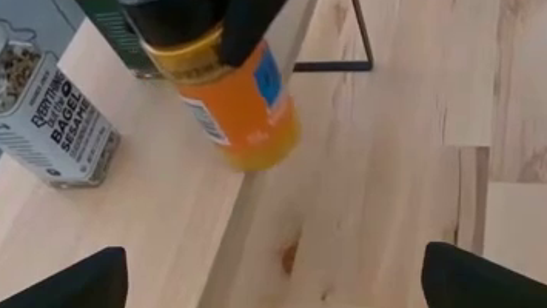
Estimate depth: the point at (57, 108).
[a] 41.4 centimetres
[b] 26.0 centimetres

[b] 26.0 centimetres

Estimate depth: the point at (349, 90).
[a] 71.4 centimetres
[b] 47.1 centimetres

[b] 47.1 centimetres

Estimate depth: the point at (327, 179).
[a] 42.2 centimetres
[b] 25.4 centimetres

[a] 42.2 centimetres

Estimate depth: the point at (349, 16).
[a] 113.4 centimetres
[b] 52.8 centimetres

[b] 52.8 centimetres

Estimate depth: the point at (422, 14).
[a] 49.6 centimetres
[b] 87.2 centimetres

[a] 49.6 centimetres

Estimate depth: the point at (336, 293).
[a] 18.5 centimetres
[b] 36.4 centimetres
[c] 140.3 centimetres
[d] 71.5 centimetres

[b] 36.4 centimetres

